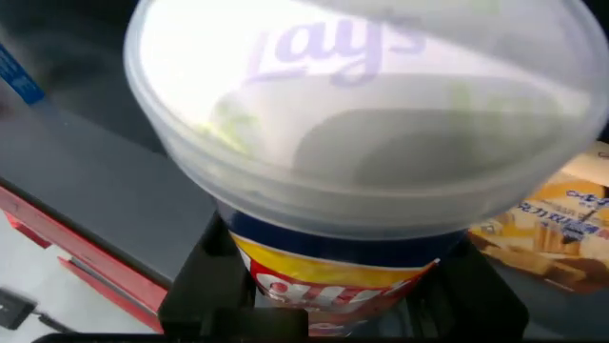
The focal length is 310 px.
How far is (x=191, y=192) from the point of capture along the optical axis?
390 millimetres

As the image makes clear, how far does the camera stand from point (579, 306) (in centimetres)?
25.8

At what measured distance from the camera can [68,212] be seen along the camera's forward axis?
1.224 ft

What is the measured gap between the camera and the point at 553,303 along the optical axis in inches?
10.12

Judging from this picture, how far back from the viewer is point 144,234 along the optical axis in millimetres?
354

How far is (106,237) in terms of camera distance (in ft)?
1.15

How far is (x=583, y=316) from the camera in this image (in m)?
0.25

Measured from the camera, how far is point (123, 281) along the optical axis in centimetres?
32.6

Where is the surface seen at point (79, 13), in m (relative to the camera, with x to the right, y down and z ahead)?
(-0.482, -0.341, 0.667)

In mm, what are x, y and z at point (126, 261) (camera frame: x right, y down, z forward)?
(-187, 96, 328)

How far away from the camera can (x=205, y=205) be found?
0.38 m
